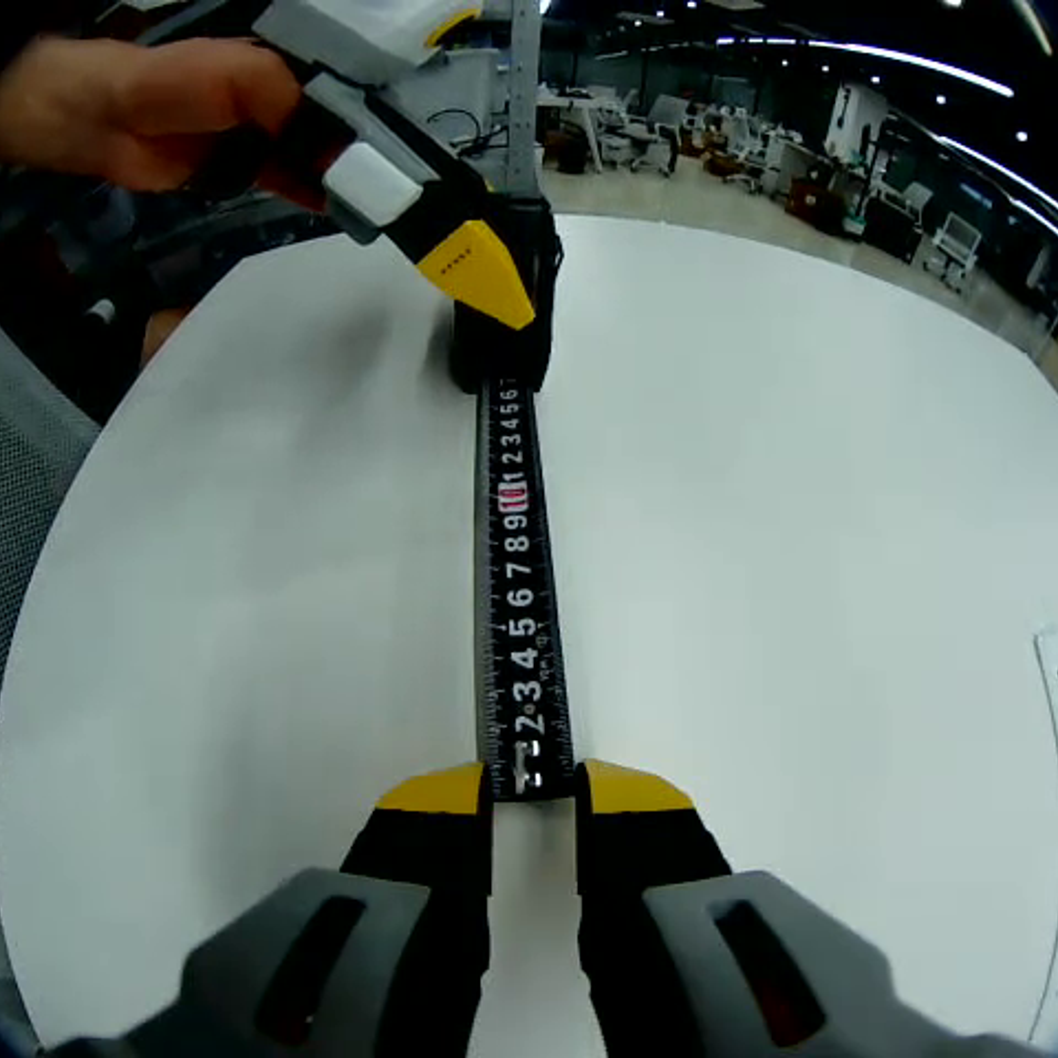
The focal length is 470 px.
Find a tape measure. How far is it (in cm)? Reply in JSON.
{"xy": [525, 728], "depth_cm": 11.5}
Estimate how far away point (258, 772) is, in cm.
12.0
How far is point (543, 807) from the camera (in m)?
0.122
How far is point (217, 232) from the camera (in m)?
0.633
